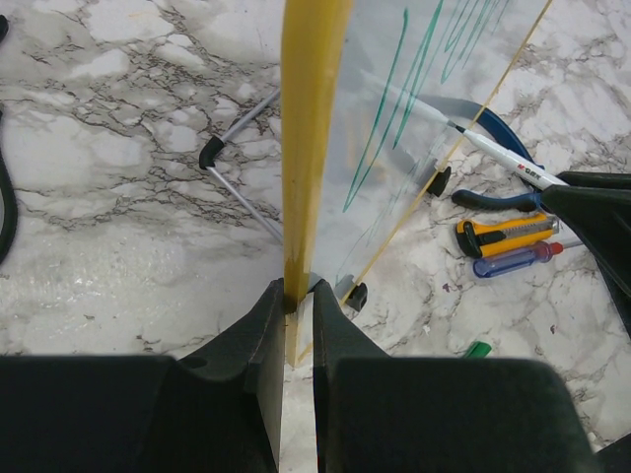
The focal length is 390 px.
With the gripper as reference, the screwdriver at (542, 251) sits to the right.
Measured along the approach axis, the fingertips are short of the screwdriver at (542, 251) by 6.7 inches.
